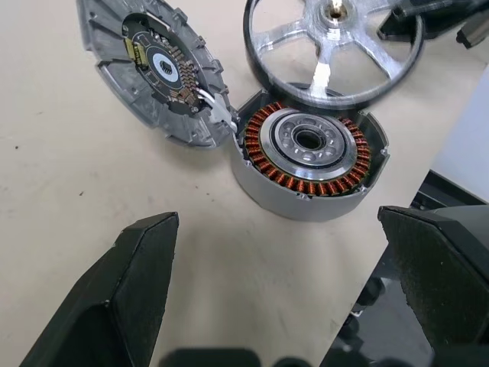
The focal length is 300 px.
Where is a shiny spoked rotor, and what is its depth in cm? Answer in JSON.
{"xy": [335, 23], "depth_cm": 18.5}
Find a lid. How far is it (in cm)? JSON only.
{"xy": [155, 63], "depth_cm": 13.7}
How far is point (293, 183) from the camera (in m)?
0.159
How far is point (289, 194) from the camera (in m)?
0.146
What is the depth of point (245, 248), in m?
0.154
